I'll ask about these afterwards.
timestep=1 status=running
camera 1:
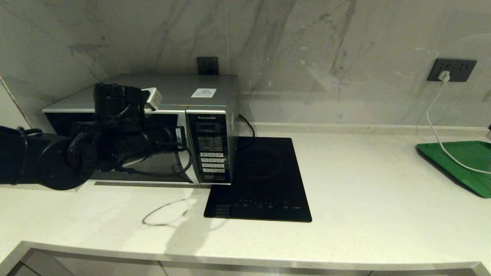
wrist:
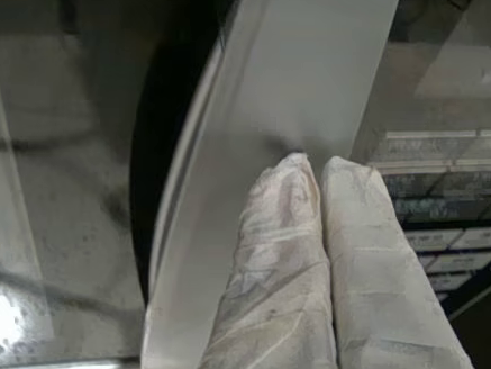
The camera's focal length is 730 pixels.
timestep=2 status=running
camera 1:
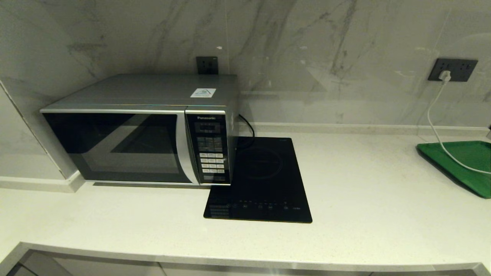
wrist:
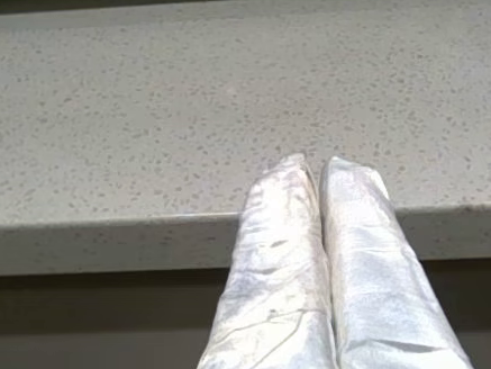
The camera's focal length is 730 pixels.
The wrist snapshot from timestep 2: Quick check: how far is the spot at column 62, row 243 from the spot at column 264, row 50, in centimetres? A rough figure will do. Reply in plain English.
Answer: Close to 18 cm.
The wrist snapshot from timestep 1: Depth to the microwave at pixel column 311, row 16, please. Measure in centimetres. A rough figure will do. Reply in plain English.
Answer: 11 cm, roughly.
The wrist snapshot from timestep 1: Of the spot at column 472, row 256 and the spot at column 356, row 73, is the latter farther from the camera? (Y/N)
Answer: N
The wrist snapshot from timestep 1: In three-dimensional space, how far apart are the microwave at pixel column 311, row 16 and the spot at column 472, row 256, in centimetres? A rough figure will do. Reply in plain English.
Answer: Best guess: 14 cm.
